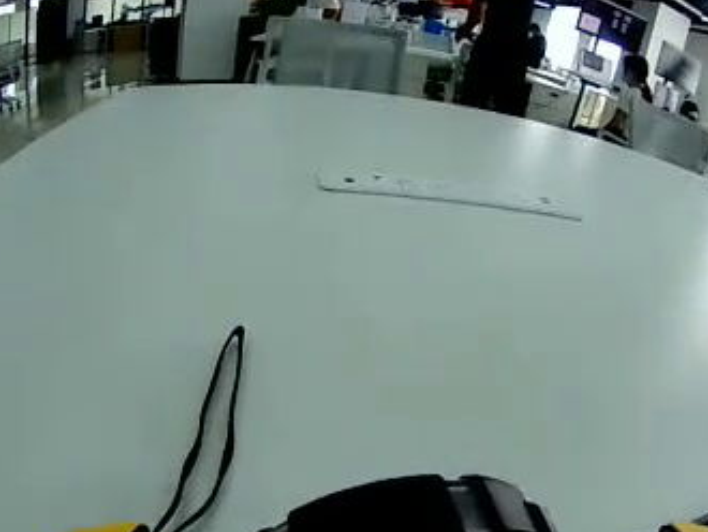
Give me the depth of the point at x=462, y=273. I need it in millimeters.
329mm

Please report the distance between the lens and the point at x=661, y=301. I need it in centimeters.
33.8cm

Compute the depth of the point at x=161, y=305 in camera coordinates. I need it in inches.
10.1in

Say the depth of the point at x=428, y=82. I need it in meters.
3.003m

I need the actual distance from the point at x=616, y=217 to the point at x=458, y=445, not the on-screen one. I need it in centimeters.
45.7cm

